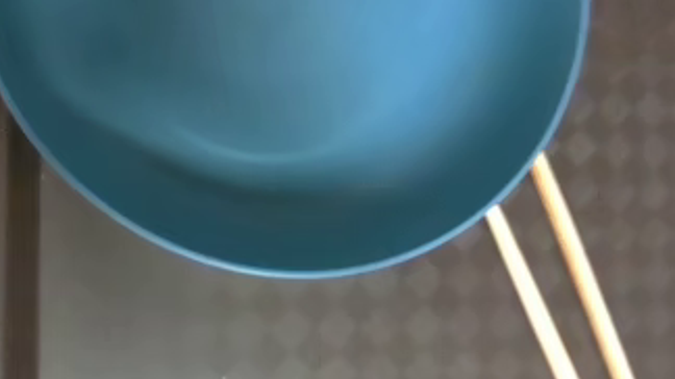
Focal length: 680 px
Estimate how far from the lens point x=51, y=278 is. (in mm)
221 mm

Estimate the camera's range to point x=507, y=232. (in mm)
285 mm

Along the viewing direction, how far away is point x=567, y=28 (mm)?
254 mm

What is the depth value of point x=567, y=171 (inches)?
12 in

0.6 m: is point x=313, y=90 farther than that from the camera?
No

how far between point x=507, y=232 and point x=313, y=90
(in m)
0.10 m

